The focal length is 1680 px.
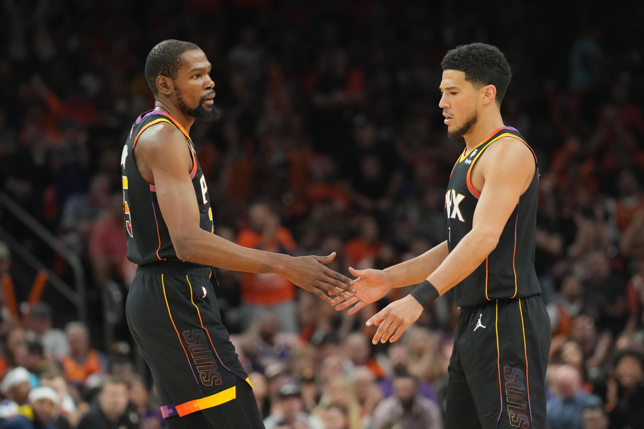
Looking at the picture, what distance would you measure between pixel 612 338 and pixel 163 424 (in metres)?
5.80

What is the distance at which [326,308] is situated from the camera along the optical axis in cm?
2325

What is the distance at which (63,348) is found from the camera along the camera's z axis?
21.6 meters

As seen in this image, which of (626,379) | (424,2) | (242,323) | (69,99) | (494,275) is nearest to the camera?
(494,275)

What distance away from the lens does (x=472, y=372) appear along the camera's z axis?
9.22 m

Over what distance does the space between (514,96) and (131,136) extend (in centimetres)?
2145

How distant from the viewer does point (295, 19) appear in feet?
105

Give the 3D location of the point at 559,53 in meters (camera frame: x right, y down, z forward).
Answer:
(4.58, -3.11, 32.44)

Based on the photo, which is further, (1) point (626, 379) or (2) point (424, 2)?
(2) point (424, 2)

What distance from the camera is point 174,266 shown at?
30.3 ft

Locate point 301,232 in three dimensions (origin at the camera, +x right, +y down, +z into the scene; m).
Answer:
(-0.31, 0.27, 25.72)

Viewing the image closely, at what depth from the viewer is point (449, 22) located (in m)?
32.6

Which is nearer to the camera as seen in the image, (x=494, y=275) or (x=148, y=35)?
(x=494, y=275)

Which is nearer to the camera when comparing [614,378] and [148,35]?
[614,378]

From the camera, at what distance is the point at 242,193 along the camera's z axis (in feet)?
88.2

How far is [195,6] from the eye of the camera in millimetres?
31922

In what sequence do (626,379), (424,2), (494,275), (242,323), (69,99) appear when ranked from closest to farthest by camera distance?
(494,275) < (626,379) < (242,323) < (69,99) < (424,2)

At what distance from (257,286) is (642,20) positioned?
1207 centimetres

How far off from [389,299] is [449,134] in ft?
44.6

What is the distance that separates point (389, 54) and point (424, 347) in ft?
36.5

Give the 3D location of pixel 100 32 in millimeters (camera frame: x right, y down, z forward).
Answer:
(-3996, -3279, 30297)

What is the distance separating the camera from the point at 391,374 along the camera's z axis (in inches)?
840

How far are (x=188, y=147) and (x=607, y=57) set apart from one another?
890 inches
